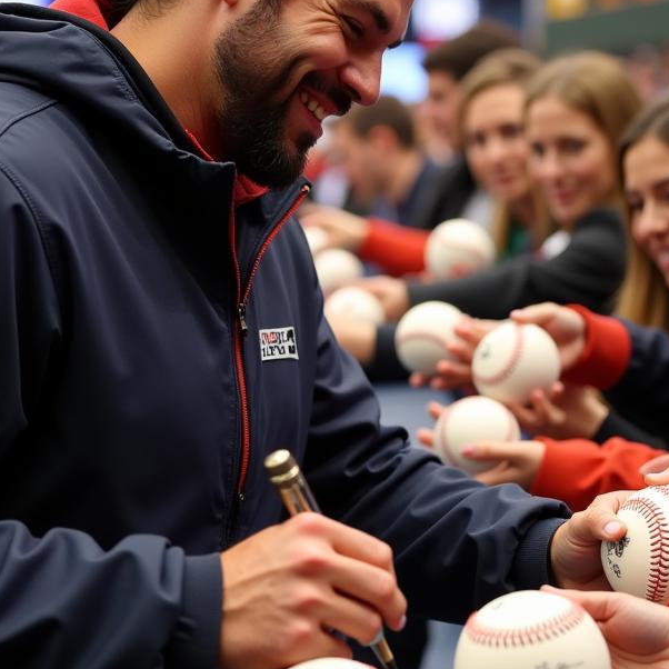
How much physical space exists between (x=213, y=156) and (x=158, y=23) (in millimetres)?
201

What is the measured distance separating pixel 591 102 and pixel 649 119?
0.72m

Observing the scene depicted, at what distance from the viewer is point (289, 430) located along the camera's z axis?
1869 mm

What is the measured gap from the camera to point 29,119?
158cm

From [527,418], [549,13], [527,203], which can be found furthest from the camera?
[549,13]

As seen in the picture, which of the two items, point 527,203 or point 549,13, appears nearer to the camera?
point 527,203

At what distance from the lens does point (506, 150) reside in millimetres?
4943

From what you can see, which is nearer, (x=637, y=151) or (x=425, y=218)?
(x=637, y=151)

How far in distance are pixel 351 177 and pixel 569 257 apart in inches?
180

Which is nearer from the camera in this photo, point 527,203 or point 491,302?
point 491,302

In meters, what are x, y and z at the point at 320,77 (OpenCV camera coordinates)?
(-0.02, -0.36, 1.87)

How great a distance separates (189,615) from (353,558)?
0.59 feet

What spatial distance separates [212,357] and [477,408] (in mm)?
1243

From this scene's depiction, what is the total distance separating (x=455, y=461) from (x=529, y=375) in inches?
12.7

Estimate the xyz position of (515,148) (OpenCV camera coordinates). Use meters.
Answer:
(0.67, -0.69, 4.93)

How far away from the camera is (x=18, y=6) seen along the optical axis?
1.71 m

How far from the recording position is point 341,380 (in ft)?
6.98

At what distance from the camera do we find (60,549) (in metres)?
1.37

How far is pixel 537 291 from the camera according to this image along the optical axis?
13.4ft

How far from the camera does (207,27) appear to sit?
183 centimetres

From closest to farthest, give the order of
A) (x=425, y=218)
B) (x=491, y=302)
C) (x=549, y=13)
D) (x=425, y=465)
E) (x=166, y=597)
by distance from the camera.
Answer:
1. (x=166, y=597)
2. (x=425, y=465)
3. (x=491, y=302)
4. (x=425, y=218)
5. (x=549, y=13)

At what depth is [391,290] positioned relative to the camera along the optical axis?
440cm

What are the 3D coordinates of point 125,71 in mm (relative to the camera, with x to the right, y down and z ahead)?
(-263, -330, 1680)
